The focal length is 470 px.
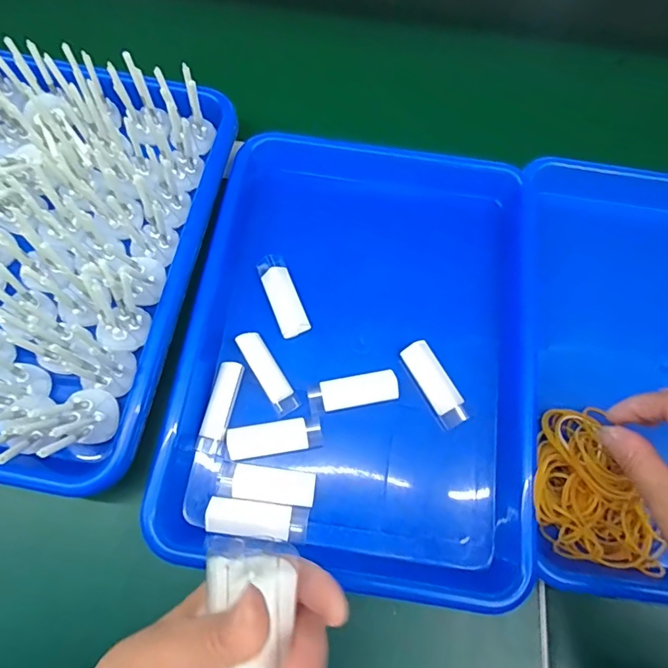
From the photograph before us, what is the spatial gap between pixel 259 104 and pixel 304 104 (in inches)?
8.49

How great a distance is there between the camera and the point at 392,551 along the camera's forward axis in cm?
31.4

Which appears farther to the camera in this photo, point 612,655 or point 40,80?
point 40,80

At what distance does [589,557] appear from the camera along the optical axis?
1.015 feet

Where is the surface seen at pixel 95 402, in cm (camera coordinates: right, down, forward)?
(-15.9, 4.6, 31.1)

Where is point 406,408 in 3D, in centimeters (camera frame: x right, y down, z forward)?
(5.3, 5.5, 34.3)

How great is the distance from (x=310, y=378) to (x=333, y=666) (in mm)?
220

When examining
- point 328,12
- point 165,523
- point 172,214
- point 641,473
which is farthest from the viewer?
point 328,12

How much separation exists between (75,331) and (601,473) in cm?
37.9

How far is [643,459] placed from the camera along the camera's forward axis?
25.8 cm

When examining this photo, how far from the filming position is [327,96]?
198.2 centimetres

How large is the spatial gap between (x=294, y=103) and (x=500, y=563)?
211.4 centimetres

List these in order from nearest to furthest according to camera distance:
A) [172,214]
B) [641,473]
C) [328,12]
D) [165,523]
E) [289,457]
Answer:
[641,473], [165,523], [289,457], [172,214], [328,12]

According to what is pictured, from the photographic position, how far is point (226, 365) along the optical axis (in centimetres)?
33.9

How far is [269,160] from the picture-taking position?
1.290 ft

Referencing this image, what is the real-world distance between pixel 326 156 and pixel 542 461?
29.7 centimetres

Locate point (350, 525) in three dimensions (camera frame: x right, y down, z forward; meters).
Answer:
(0.011, 0.131, 0.319)

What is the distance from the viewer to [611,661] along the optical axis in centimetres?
30.9

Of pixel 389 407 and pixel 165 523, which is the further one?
pixel 389 407

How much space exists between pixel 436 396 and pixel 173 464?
0.189 meters

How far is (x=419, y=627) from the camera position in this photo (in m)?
0.348

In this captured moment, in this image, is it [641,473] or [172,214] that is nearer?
[641,473]

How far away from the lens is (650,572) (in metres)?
0.305
